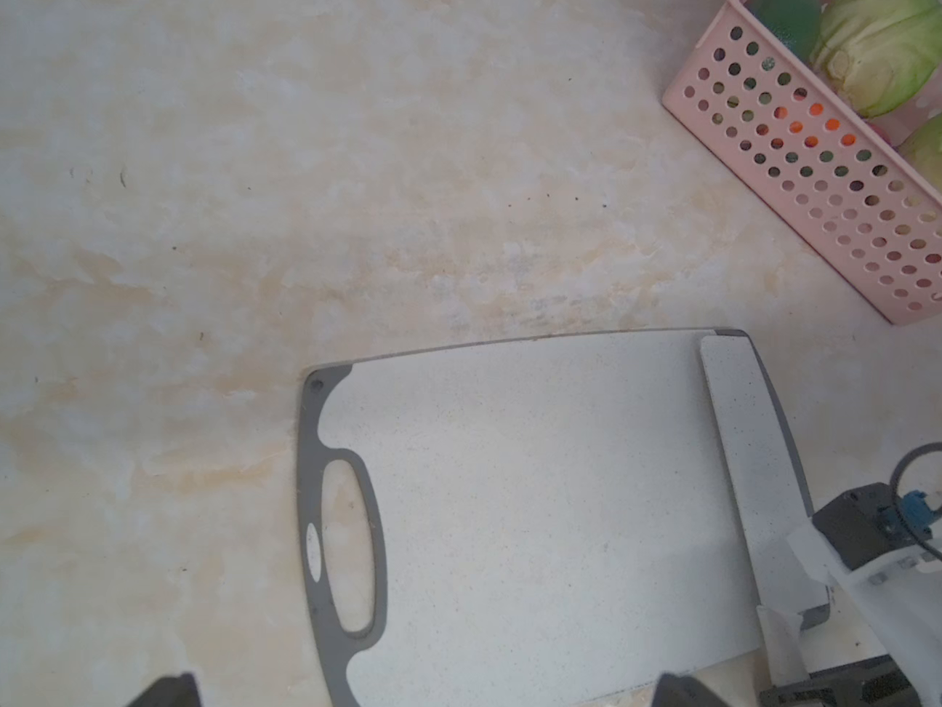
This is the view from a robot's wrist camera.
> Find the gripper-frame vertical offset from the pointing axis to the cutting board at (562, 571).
Down 0.127m
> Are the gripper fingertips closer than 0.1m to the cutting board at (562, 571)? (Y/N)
N
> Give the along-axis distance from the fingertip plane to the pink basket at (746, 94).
0.345m
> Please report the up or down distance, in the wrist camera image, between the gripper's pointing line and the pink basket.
Up 0.114m
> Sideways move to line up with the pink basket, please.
Right 0.247m
